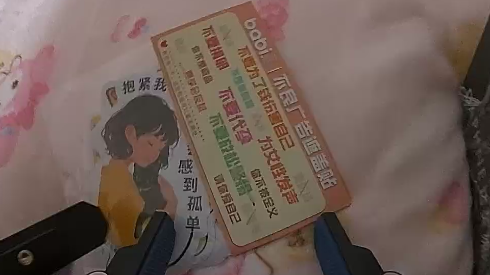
Prompt: Point to the orange card.
Response: (x=247, y=119)

Prompt: Find a sticker and give the pixel.
Response: (x=140, y=155)

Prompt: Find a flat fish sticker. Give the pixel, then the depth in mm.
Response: No flat fish sticker in this image

